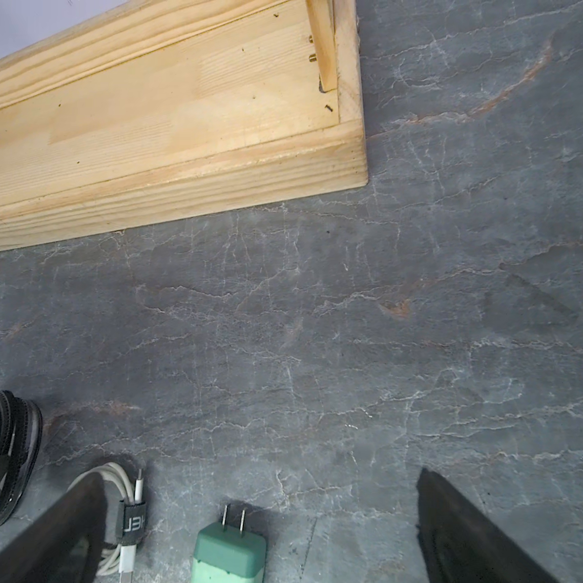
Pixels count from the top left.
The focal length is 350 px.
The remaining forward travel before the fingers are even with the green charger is 6 cm.
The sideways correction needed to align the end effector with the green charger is 2 cm left.
